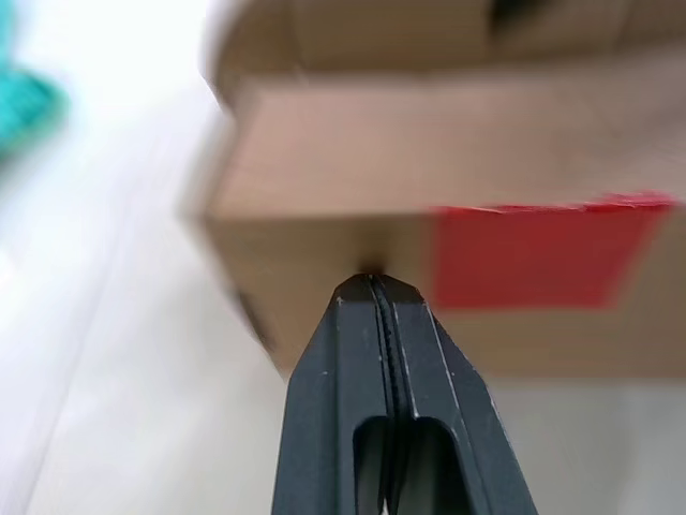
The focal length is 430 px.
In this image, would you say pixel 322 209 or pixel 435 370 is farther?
pixel 322 209

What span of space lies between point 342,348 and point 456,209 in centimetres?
3.7

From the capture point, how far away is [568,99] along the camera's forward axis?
10.5 centimetres

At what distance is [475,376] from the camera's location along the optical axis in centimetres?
6.4

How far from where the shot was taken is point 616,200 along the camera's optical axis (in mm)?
77

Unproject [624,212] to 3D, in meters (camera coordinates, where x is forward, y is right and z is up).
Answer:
(0.076, 0.052, 0.009)

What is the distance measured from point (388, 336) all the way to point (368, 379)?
10 millimetres

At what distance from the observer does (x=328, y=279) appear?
9.8 cm

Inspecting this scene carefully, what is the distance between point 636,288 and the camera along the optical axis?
0.291 ft

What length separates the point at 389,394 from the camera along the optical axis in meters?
0.06

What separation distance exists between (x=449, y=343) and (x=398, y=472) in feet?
0.07

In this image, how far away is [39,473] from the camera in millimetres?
220

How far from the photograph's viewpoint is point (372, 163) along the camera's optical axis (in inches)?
3.77

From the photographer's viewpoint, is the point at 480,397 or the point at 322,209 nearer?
the point at 480,397

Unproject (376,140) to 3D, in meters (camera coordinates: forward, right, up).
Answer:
(0.101, 0.008, 0.029)

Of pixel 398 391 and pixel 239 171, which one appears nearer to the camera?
pixel 398 391

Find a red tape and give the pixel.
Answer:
(535, 259)

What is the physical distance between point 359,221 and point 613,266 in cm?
5.3
